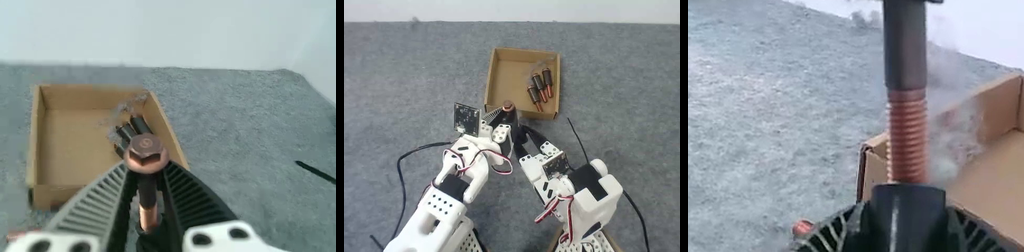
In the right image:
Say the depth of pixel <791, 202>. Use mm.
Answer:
That's 267 millimeters.
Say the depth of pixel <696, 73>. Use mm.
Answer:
That's 408 millimeters.
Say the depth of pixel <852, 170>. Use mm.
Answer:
That's 292 millimeters.
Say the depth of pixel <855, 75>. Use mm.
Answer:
That's 420 millimeters.
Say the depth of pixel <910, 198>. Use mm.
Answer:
That's 117 millimeters.
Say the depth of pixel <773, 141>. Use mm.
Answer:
That's 321 millimeters.
